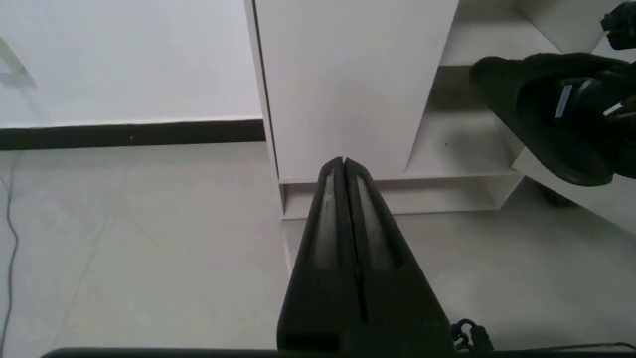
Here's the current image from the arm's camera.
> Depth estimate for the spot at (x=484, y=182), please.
Depth: 677mm.
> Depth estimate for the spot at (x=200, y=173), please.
Depth: 694mm.
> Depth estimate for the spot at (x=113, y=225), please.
Depth: 629mm.
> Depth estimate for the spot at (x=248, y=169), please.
Depth: 703mm.
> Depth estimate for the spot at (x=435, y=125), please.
Depth: 614mm.
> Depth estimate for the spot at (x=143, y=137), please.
Depth: 712mm.
